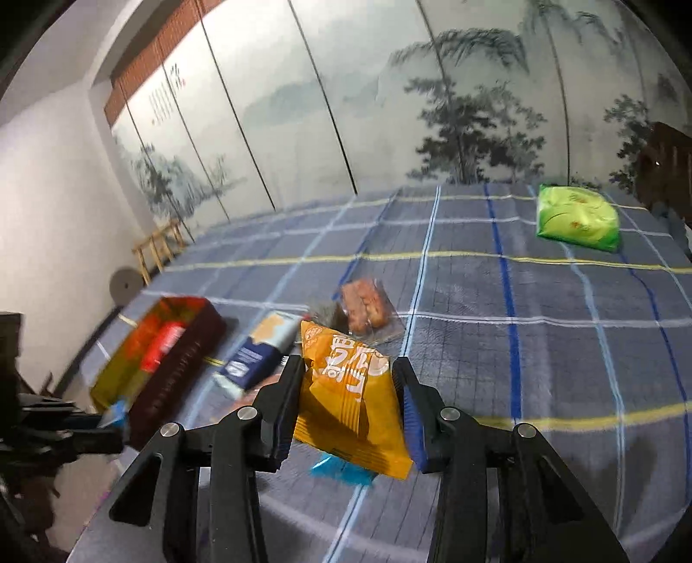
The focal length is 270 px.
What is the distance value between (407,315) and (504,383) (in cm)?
12.6

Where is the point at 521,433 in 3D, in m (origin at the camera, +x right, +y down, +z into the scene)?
(0.055, 0.044, 0.062)

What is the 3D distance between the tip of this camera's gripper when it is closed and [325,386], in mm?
32

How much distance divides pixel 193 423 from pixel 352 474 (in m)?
0.20

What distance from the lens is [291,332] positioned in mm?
291

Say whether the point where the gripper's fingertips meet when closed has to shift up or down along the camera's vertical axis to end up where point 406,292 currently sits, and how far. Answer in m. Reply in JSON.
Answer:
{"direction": "up", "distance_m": 0.038}

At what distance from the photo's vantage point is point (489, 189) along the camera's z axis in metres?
0.47

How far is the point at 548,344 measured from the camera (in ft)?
0.63

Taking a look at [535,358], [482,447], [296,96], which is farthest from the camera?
[296,96]

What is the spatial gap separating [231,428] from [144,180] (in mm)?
2463

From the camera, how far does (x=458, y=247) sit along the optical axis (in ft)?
1.13

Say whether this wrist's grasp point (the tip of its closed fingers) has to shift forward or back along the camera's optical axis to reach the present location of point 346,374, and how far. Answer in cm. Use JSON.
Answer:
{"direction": "back", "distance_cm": 2.8}

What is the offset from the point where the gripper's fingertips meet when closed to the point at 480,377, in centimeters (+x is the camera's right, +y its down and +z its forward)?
(11.1, 3.4, 6.8)

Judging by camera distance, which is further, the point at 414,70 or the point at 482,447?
the point at 414,70

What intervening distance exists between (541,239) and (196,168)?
6.121ft

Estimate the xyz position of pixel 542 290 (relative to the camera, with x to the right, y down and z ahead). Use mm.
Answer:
(218, -3, 240)

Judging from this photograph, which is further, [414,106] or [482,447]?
[414,106]

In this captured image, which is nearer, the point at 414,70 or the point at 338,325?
the point at 338,325

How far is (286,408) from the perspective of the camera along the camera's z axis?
0.275 ft

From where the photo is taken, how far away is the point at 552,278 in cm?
24.7

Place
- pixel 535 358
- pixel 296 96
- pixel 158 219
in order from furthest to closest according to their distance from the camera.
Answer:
pixel 158 219, pixel 296 96, pixel 535 358

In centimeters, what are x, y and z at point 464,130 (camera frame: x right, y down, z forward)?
(44.4, -61.8, 80.0)

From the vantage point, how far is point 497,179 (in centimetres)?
87.9

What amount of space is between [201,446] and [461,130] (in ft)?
3.62

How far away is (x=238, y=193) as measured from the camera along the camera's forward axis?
4.727 feet

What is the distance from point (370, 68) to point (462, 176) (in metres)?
0.57

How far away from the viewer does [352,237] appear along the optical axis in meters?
0.46
